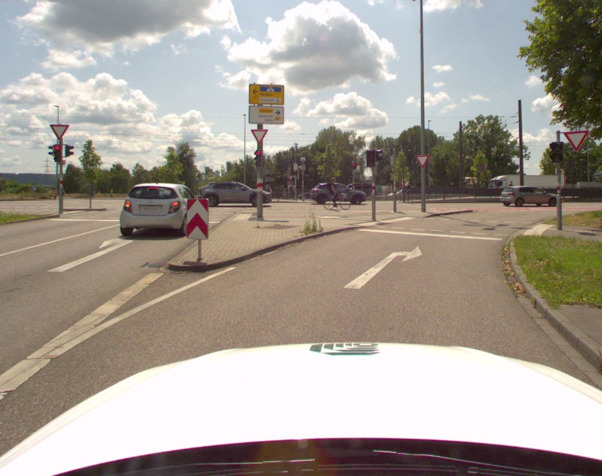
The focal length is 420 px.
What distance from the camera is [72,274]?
752 centimetres

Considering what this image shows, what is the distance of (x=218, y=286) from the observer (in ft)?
22.0

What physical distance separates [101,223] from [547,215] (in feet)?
68.8

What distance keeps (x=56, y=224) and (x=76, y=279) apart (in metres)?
9.95

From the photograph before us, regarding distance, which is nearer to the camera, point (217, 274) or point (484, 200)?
point (217, 274)

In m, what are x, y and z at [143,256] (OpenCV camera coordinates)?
(-3.33, 0.34, 9.43)

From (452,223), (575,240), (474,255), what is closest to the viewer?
(474,255)

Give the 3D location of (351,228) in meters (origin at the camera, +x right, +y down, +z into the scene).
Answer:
(1.84, -0.36, 14.82)

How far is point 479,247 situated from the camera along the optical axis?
34.8 ft

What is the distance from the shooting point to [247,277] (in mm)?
7265

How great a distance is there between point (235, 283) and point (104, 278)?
2.21m

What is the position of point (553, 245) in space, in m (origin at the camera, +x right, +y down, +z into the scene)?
(6.11, 0.20, 9.67)

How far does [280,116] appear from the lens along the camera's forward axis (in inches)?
767

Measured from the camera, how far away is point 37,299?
235 inches

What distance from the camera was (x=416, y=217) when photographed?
1992cm

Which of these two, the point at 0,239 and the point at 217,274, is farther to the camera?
the point at 0,239

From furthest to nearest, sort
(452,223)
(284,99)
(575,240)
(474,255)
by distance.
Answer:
(284,99)
(452,223)
(575,240)
(474,255)

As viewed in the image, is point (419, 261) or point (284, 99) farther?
point (284, 99)

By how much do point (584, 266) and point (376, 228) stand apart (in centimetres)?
867

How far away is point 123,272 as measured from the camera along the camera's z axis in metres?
7.72

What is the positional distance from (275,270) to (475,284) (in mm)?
3474

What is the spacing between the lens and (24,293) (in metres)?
6.24

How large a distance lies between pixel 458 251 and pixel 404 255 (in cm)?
166
